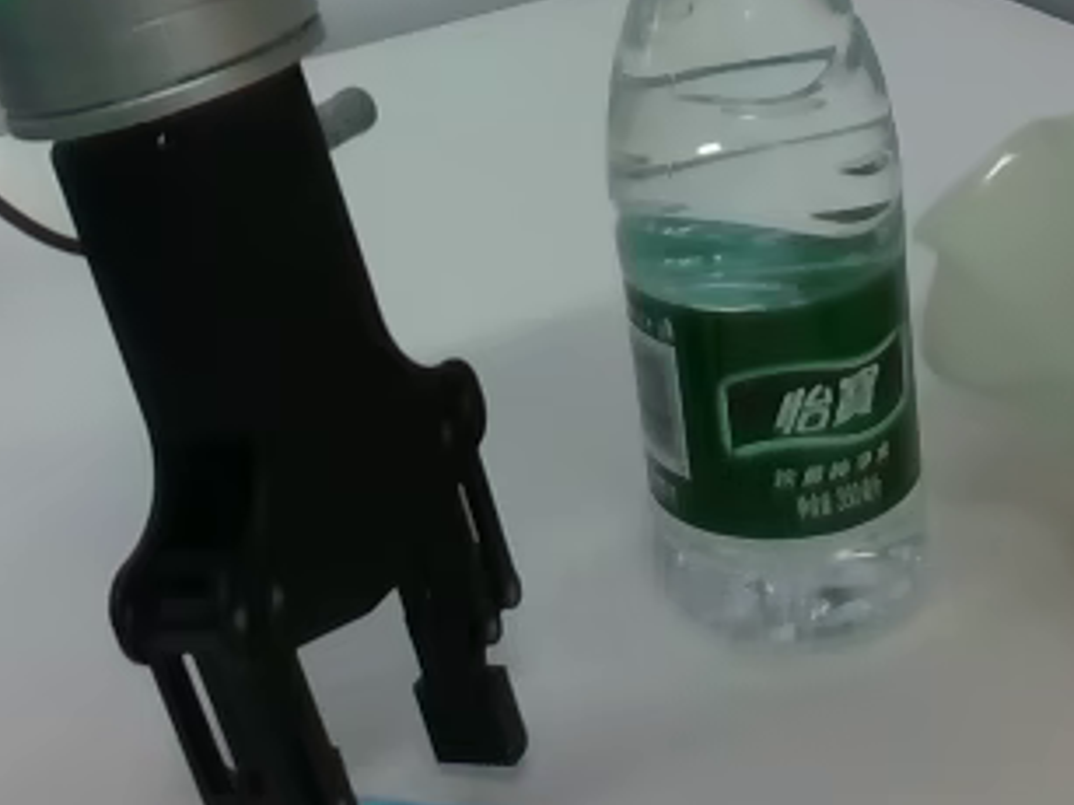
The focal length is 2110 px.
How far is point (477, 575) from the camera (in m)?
0.401
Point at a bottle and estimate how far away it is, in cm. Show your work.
Pixel: (757, 148)
Endpoints: (621, 230), (900, 202)
Apparent size = √((900 − 621)² + (230 − 202)²) = 280 px
Real size ≈ 5.7 cm
Depth = focal length × real size ÷ apparent size = 2110 × 5.7 ÷ 280 = 43.0 cm
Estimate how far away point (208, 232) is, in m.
0.344
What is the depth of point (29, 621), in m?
0.508
